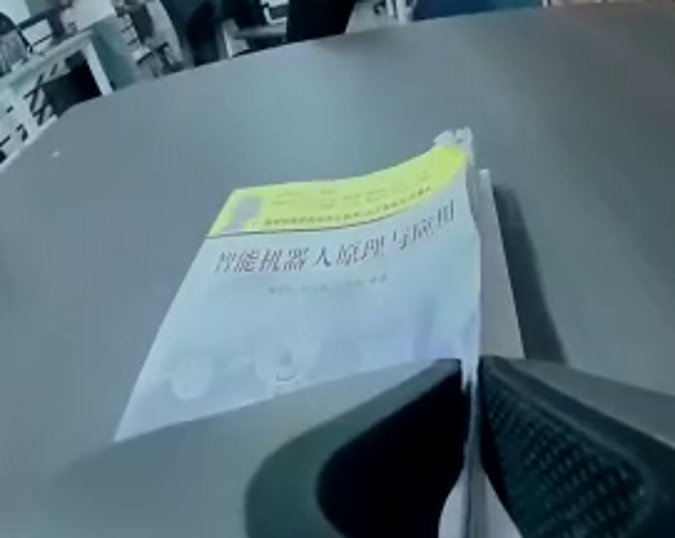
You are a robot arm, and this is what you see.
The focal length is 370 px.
I'm wondering how far the spot at x=459, y=195 is from the book at x=335, y=280.
[A] 1.1 cm
[B] 4.5 cm
[C] 2.2 cm
[D] 9.3 cm
D
Which is at a greater distance from the camera, the spot at x=496, y=287 or the spot at x=275, y=28?
[A] the spot at x=496, y=287
[B] the spot at x=275, y=28
B
Which is closer to the camera if you compare the spot at x=459, y=195 and the spot at x=163, y=143?
[A] the spot at x=163, y=143
[B] the spot at x=459, y=195
B
